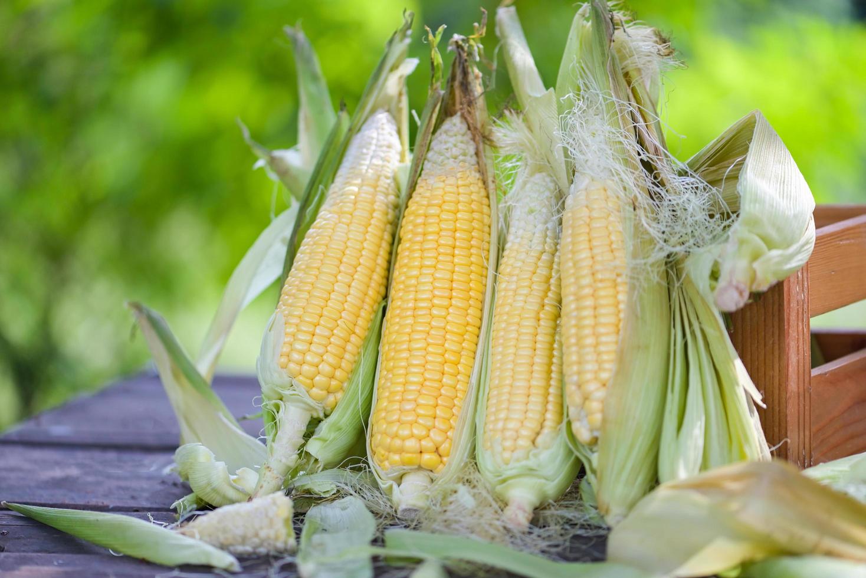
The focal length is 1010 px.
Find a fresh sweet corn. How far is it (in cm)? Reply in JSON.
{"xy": [432, 309], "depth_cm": 52.3}
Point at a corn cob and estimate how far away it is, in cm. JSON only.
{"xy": [333, 289], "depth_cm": 53.8}
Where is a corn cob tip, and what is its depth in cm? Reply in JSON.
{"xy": [248, 527], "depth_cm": 45.8}
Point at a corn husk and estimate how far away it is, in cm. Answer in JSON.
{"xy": [477, 120], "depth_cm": 57.0}
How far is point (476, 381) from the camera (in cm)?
51.0
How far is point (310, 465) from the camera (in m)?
0.53
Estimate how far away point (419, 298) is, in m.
0.53
